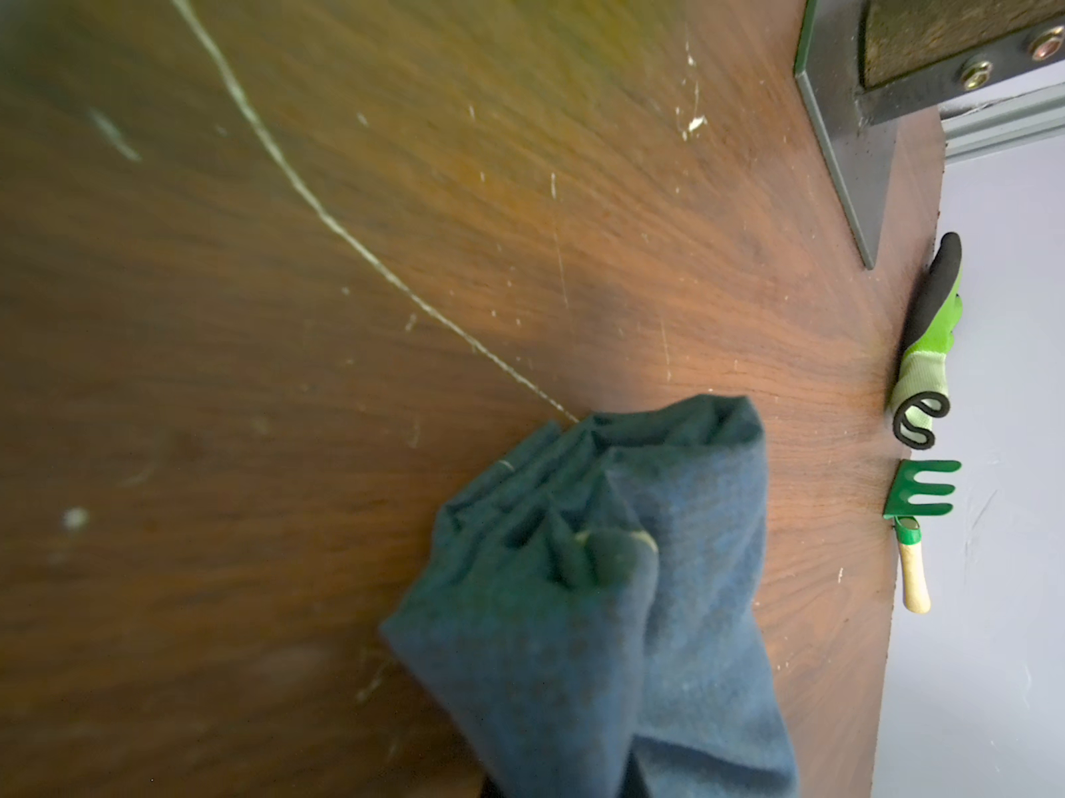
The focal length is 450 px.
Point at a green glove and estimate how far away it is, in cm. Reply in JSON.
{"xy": [920, 397], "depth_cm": 33.9}
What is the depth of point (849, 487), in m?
0.304
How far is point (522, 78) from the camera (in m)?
0.087
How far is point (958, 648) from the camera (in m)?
0.474
